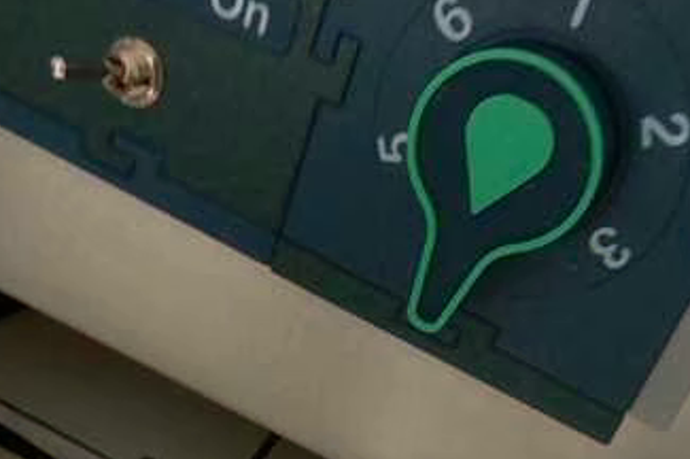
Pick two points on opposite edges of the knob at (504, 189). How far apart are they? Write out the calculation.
Actual size ≈ 4.0 cm
Opposite edges: (412, 189), (601, 189)
Size in pixels = 601 - 412 = 189 px
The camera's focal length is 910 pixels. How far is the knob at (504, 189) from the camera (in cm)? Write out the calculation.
Distance from the camera = focal length * actual size / size in pixels = 910 * 4.0 / 189 = 19.3 cm
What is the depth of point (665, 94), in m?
0.189
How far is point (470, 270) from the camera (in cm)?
19.7
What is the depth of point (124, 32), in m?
0.226
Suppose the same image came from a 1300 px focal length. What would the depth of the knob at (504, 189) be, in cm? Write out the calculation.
Distance from the camera = focal length * actual size / size in pixels = 1300 * 4.0 / 189 = 27.5 cm
